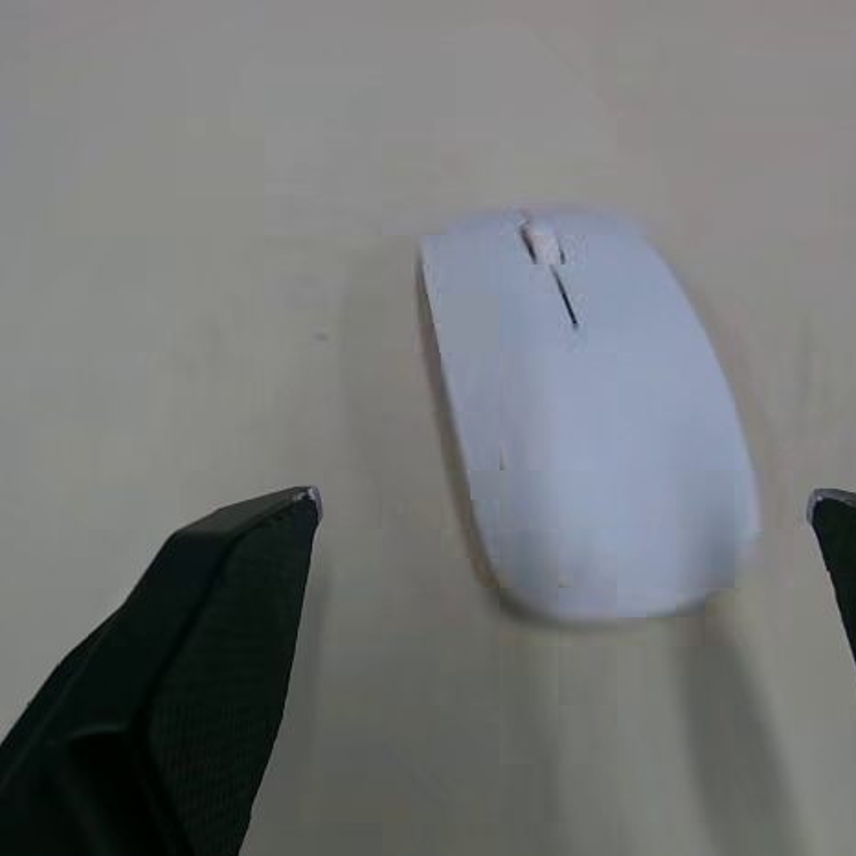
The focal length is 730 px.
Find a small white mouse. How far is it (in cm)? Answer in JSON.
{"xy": [612, 485], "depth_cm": 12.7}
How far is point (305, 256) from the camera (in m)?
0.180
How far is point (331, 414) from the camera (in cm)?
15.0
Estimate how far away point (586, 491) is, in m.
0.127
